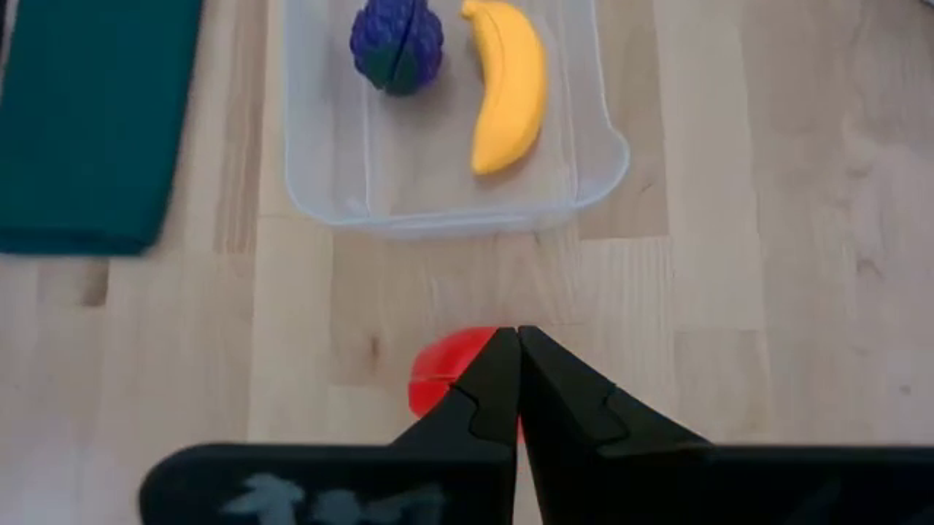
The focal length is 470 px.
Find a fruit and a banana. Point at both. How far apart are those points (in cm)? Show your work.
Fruit: pixel (397, 35), depth ≈ 23.0 cm
Banana: pixel (511, 48), depth ≈ 23.8 cm
Difference in the image plane ≈ 5.6 cm
Depth difference = 23.8 - 23.0 = 0.8 cm
Distance = sqrt(difference in the image plane^2 + depth difference^2) = sqrt(5.6^2 + 0.8^2) = 5.7 cm
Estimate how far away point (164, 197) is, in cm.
28.1
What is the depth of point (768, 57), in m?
0.261
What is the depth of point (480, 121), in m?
0.238
